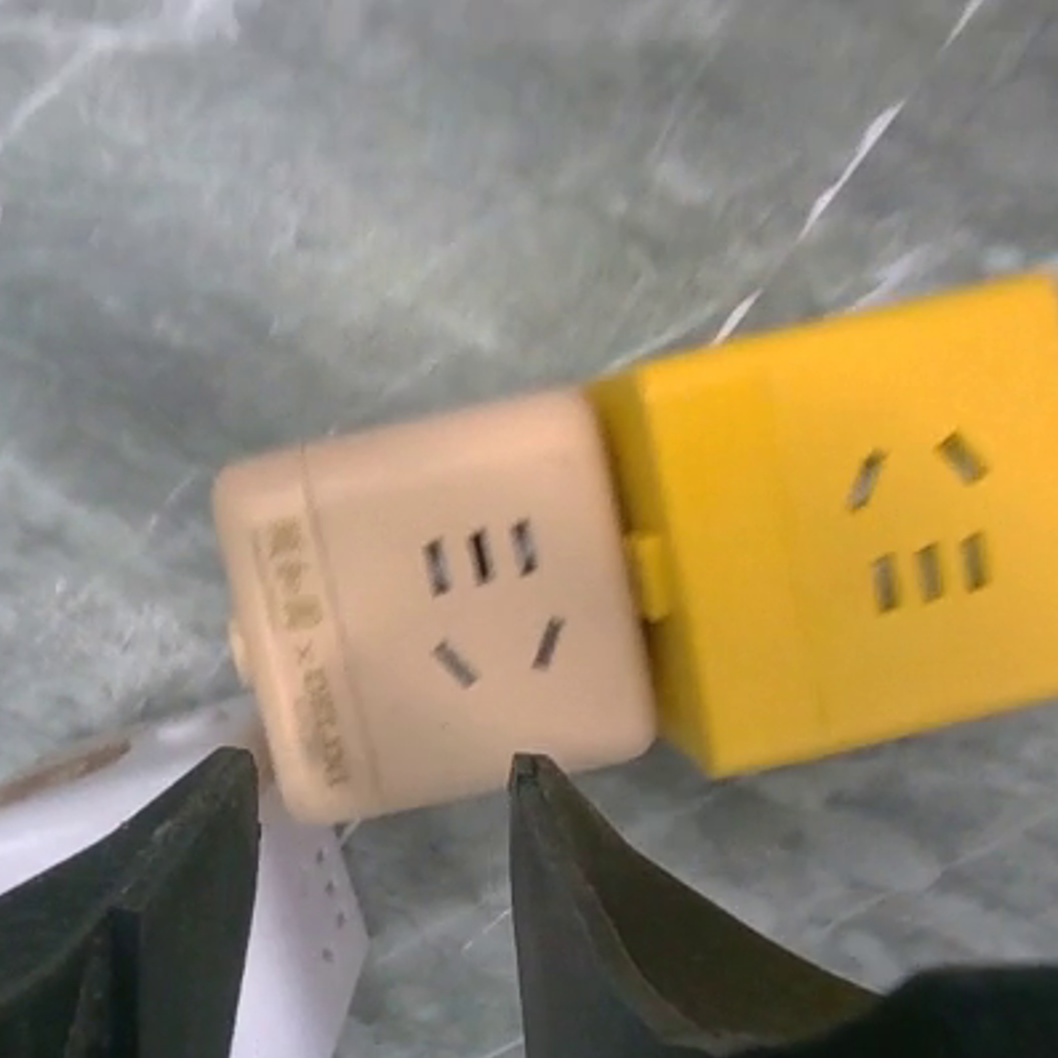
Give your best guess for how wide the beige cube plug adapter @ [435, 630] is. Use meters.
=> roughly 0.059 m
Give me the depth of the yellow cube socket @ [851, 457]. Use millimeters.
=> Looks like 154 mm.
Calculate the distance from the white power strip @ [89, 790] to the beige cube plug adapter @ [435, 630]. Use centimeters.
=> Approximately 6.1 cm.
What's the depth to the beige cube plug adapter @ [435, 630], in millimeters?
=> Roughly 167 mm.
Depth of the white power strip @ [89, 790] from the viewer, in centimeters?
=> Its depth is about 18.1 cm.
